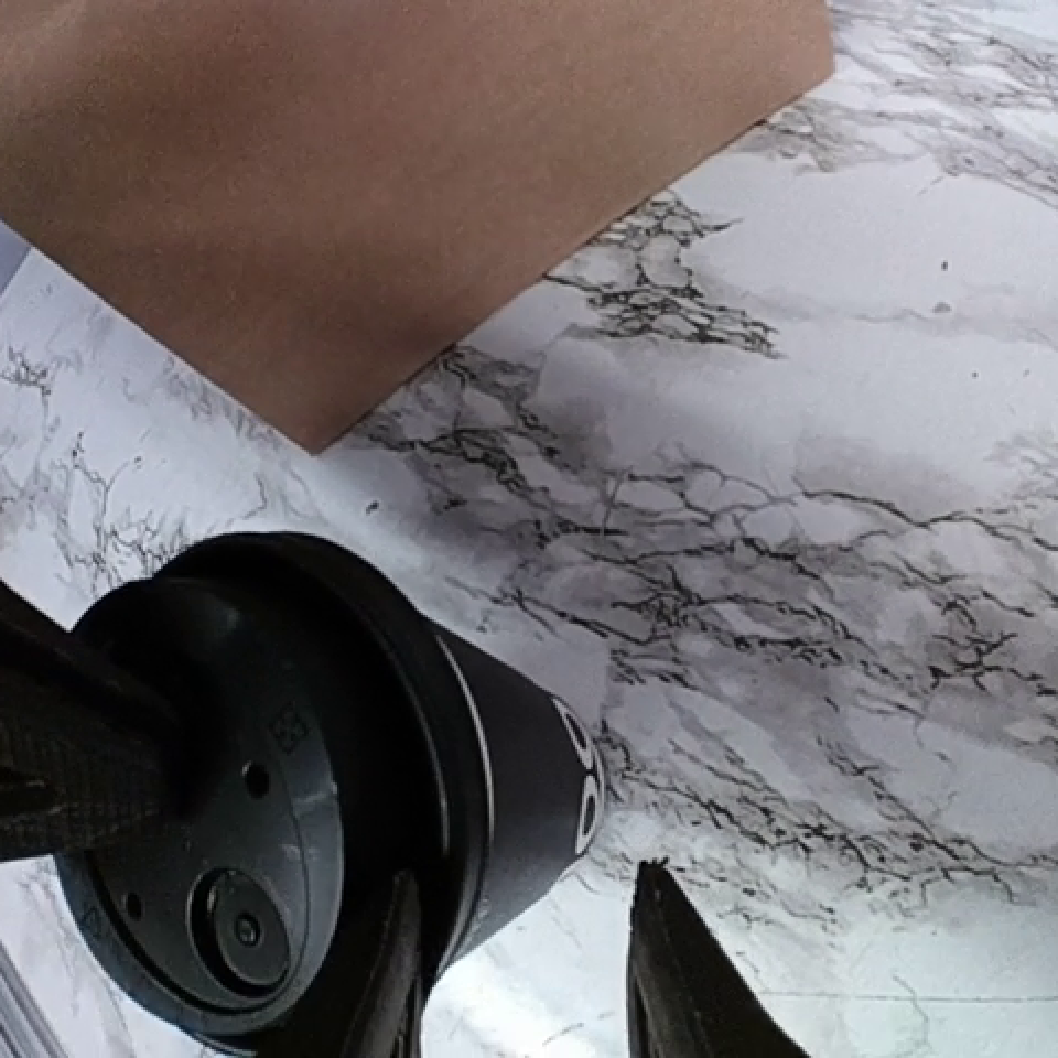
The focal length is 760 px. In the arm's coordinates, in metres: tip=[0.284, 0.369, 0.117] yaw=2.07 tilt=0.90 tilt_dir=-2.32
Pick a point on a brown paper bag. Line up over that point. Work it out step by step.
Brown paper bag: pixel (305, 188)
Spot straight below the gripper: (673, 858)
Error right in the image ≈ -0.074 m
Error up in the image ≈ 0.180 m
Image right, in the arm's axes = (cos(yaw), sin(yaw)) = (cos(2.07), sin(2.07)) = (-0.479, 0.878)
Image up, in the arm's axes = (-sin(yaw), cos(yaw)) = (-0.878, -0.479)
Move = error right · image right + error up · image up = -0.074 · (-0.479, 0.878) + 0.180 · (-0.878, -0.479) = (-0.123, -0.151) m
New position = tip + move = (0.284, 0.369) + (-0.123, -0.151) = (0.161, 0.218) m
Distance to move = √((-0.123)² + (-0.151)²) = 0.195 m
Lined up already (within 0.02 m)? 0.195 ≥ 0.02, so no
